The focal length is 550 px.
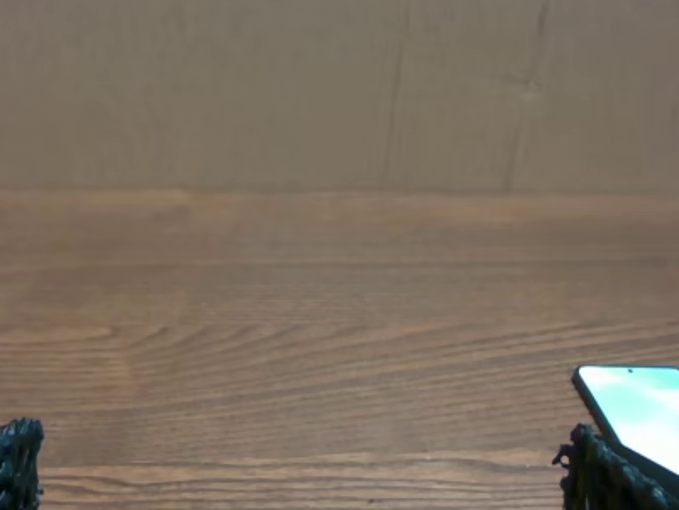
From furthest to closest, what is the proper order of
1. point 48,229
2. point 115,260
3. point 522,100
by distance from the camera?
1. point 522,100
2. point 48,229
3. point 115,260

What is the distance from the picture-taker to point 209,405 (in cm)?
32.7

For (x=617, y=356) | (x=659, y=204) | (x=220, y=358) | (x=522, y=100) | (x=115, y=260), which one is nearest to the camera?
(x=220, y=358)

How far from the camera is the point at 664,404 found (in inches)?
13.63

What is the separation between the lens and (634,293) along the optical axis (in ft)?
1.560

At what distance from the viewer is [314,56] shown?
0.566 metres

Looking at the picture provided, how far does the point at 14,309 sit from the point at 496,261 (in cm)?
40.3

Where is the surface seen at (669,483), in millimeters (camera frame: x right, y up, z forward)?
(44, -31, 75)

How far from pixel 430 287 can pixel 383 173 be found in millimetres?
209

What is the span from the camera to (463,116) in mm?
613

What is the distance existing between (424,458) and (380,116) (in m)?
0.396

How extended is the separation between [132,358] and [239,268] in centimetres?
13.4

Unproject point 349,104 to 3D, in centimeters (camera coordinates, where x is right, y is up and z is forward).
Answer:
(1.0, 16.1, 59.2)

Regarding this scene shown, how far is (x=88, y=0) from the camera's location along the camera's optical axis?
516mm

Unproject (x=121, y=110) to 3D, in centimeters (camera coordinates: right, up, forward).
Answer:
(-22.9, 15.1, 56.5)

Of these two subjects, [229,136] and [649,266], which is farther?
[229,136]

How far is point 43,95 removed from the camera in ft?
1.801

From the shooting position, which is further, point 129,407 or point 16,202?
point 16,202

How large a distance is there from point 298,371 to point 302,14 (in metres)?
0.366

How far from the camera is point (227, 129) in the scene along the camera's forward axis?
0.588 metres

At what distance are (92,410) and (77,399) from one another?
0.015 meters

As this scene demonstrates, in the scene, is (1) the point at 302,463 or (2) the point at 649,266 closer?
(1) the point at 302,463

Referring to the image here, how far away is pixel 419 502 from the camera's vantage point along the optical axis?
0.281 meters
